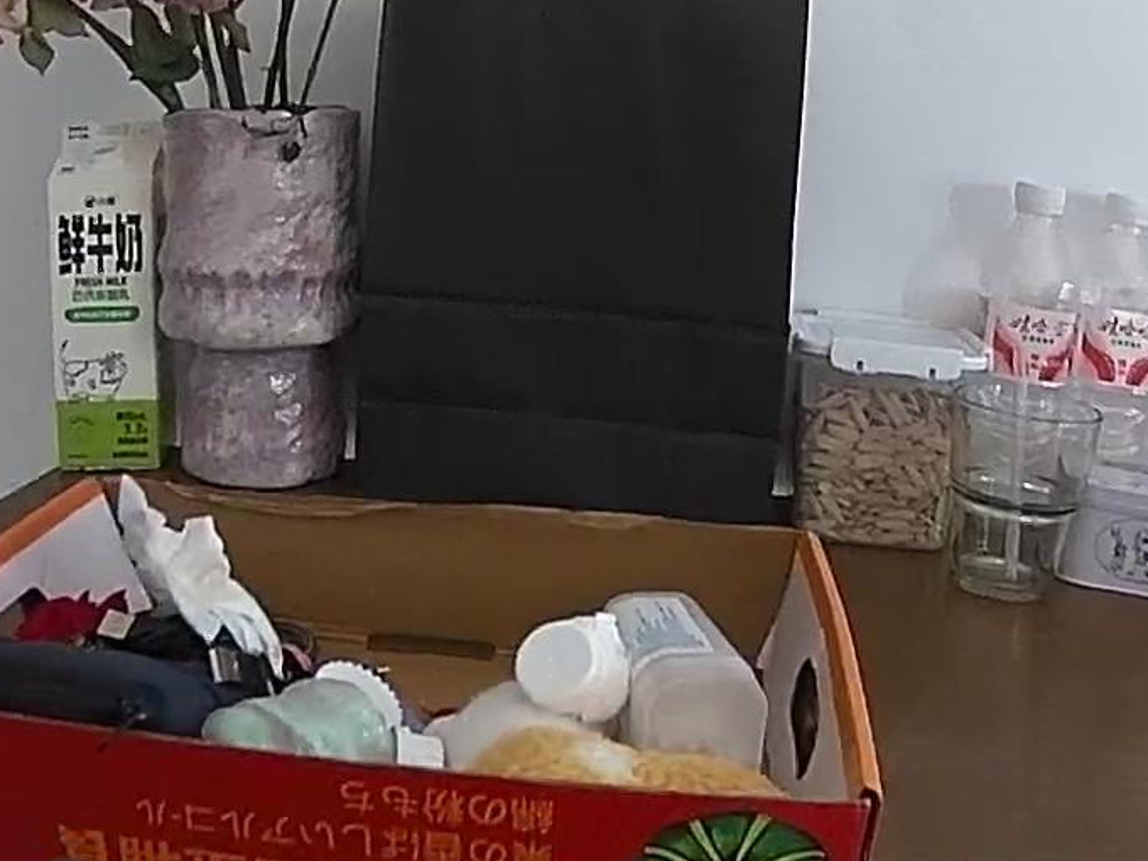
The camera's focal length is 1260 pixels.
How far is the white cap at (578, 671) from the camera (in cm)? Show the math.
Real size ≈ 3.8 cm
Edge pixels: (517, 680), (629, 664)
Size in the image = √((629 − 517)² + (680 − 664)²) = 113 px
Distance from the camera = focal length × real size / size in the image = 1260 × 3.8 / 113 = 42.4 cm
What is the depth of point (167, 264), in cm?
74.5
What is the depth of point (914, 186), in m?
0.753
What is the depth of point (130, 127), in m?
0.767
